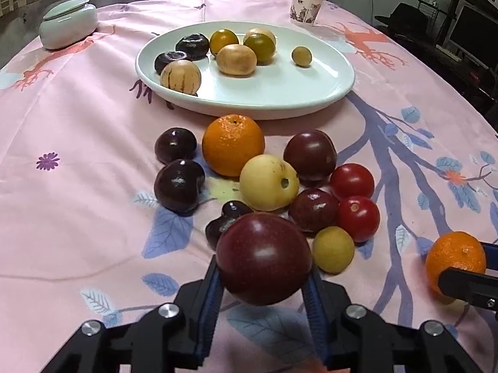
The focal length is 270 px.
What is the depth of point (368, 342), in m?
0.063
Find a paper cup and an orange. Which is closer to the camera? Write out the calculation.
Paper cup: pixel (308, 1), depth ≈ 42.4 cm
Orange: pixel (233, 138), depth ≈ 17.9 cm
Compare the depths: 17.9 < 42.4
Answer: orange
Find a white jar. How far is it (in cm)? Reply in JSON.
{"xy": [73, 20], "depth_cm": 33.9}
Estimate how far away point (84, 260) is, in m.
0.141
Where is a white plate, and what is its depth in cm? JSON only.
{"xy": [281, 90], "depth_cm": 27.8}
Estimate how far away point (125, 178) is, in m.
0.185
